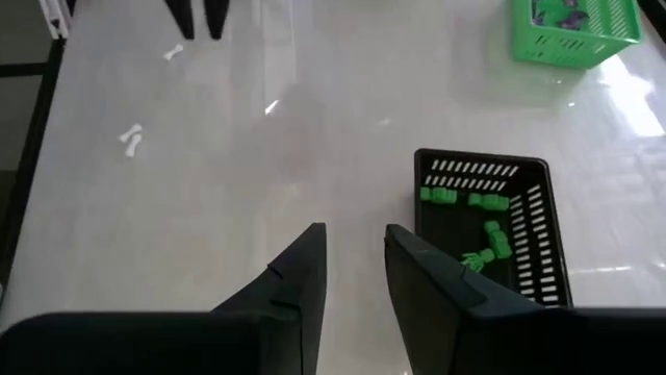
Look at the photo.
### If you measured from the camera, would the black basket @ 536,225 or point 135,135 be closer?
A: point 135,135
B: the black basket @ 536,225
B: the black basket @ 536,225

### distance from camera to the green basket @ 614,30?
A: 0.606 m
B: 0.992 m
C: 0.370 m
C: 0.370 m

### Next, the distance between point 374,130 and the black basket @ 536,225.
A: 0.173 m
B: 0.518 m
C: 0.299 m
A: 0.173 m

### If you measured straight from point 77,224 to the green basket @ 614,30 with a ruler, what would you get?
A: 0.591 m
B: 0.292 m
A: 0.591 m

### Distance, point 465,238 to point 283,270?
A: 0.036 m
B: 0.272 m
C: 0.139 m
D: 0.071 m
B: 0.272 m

